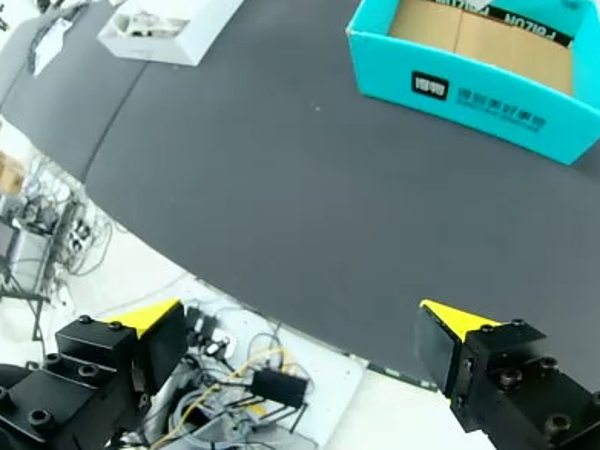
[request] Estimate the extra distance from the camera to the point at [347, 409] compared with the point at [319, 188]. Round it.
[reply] 23 inches
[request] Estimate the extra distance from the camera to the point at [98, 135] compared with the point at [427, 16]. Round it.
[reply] 7 inches
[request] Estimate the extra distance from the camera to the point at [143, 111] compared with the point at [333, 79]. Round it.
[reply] 5 inches
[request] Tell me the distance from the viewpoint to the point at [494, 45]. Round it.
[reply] 19 inches
